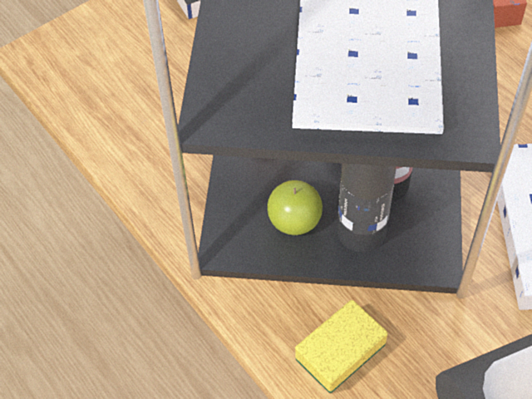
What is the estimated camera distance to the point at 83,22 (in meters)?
1.417

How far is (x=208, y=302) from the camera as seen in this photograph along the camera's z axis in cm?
115.7

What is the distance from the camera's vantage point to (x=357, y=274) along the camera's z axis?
1.157 m

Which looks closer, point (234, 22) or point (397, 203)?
point (234, 22)

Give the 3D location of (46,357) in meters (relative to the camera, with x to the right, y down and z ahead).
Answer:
(-0.415, 0.297, 1.823)

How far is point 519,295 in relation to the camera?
3.739ft

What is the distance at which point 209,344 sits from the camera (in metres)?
1.830

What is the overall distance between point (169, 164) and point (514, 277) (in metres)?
0.462

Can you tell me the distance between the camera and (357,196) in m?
1.079

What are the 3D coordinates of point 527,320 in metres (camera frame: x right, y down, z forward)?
(0.307, 0.142, 1.135)

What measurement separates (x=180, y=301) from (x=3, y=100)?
0.664 metres

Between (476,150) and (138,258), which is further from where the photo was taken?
(138,258)

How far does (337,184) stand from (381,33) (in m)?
0.264

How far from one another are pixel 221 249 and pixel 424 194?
26.6cm

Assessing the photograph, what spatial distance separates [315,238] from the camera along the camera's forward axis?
1186 mm

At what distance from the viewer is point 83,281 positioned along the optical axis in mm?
1912
